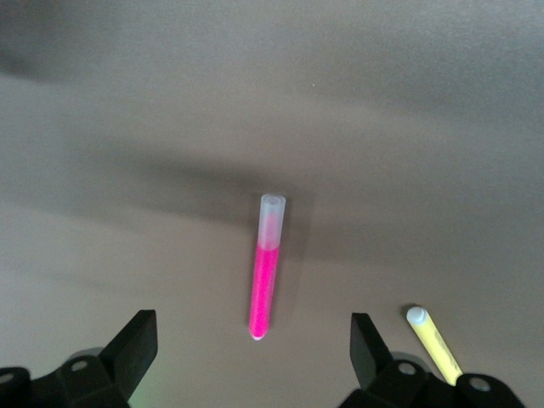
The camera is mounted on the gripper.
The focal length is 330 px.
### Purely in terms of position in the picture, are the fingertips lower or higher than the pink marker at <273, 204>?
lower

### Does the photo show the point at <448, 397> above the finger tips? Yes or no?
no

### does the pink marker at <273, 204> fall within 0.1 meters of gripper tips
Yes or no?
yes

